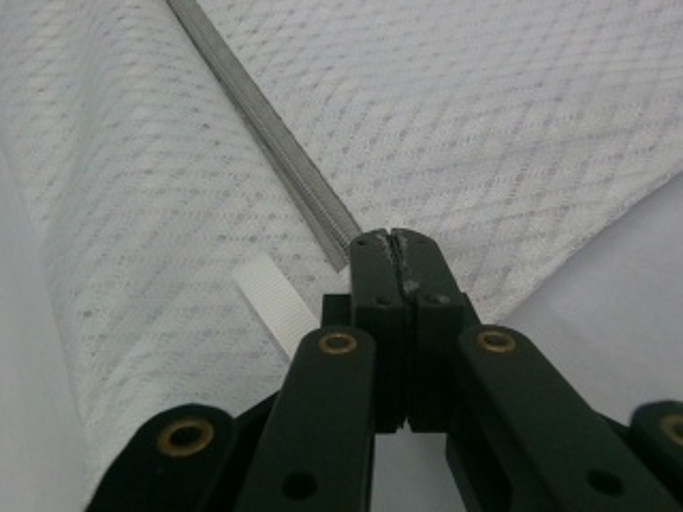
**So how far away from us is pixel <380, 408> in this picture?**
Maybe 7.7 centimetres.

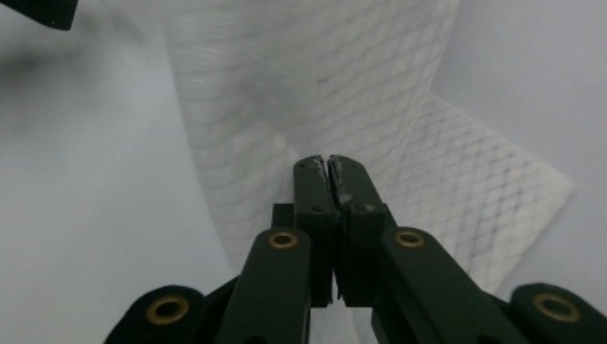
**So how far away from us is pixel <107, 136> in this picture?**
Maybe 21.6 centimetres.

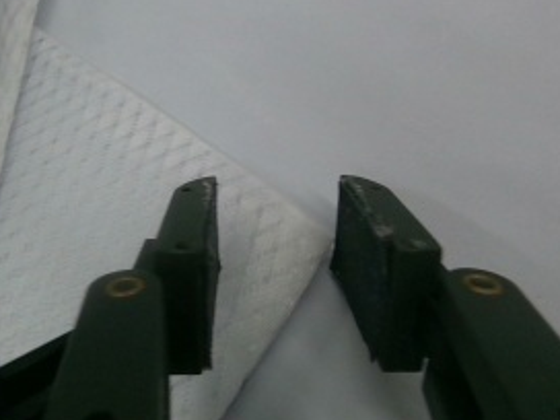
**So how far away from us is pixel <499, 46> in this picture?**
Maybe 13.3 centimetres.

